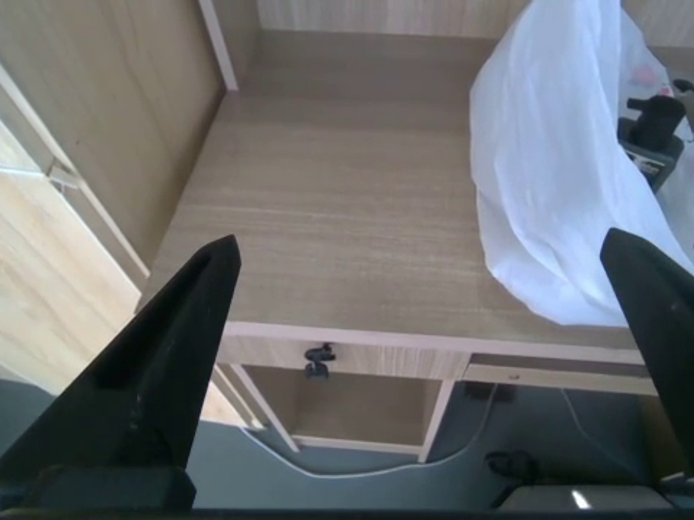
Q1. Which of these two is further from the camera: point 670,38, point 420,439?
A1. point 420,439

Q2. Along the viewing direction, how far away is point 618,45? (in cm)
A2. 36 centimeters

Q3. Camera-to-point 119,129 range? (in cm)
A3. 44 centimeters

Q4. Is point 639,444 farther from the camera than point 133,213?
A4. yes

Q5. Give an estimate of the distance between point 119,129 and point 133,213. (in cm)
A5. 8 centimeters

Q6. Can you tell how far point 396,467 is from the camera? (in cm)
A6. 99 centimeters

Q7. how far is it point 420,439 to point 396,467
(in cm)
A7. 13 centimeters

